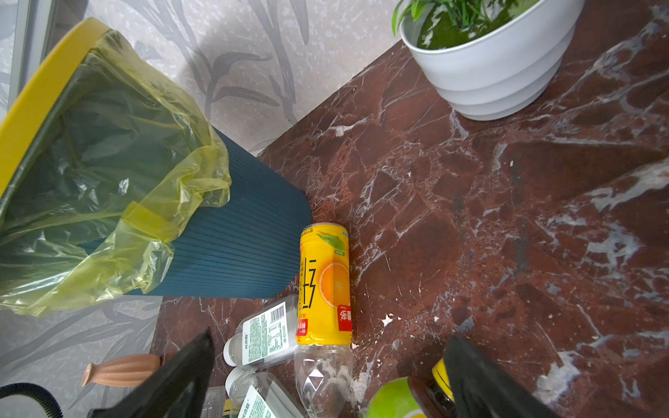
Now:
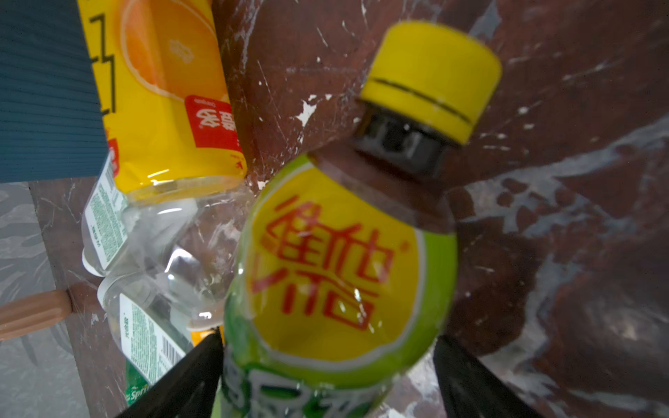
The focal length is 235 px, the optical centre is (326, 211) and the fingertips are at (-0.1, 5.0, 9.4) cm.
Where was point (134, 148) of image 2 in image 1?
[315, 326]
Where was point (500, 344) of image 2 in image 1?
out of view
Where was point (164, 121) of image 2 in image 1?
[329, 317]
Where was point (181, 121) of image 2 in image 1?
[335, 318]
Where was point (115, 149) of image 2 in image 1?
[306, 323]
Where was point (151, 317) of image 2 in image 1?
[269, 407]
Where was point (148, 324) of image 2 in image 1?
[266, 413]
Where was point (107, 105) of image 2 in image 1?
[307, 303]
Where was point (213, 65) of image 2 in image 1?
[347, 288]
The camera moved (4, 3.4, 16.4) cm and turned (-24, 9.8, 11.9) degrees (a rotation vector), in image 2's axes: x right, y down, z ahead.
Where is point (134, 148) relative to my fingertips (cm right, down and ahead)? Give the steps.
In image 1: (315, 326)
Lens distortion: small
Corrected for the turn = (315, 326) rotated by (24, -9.8, -11.9) degrees = (289, 225)
Shift in x = 289 − 134 = 155 px
Pixels from centre = 289 − 326 = -37 px
Depth = (focal length × move right − pixels from centre × move ahead) / shift = (235 × 4 − (-37) × 16.4) / 155 = (940 − (-606.8)) / 155 = 1546.8 / 155 = 10.0 cm
Right of the camera ≈ -8.2 cm
Down from the camera ≈ -2.5 cm
Offset = (right, down, depth) − fingertips = (-8.2, -2.5, 10.0) − (-0.1, 5.0, 9.4) = (-8.1, -7.5, 0.6) cm
Between the fingers? no
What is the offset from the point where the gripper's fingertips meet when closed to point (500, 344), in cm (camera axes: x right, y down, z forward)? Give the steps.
In image 1: out of view, so can't triangulate
Depth ≈ 9.1 cm
Right of the camera ≈ 6.8 cm
Down from the camera ≈ 4.8 cm
Offset = (right, down, depth) − fingertips = (6.8, 4.8, 9.1) − (-0.1, 5.0, 9.4) = (6.9, -0.2, -0.3) cm
Between the fingers? no
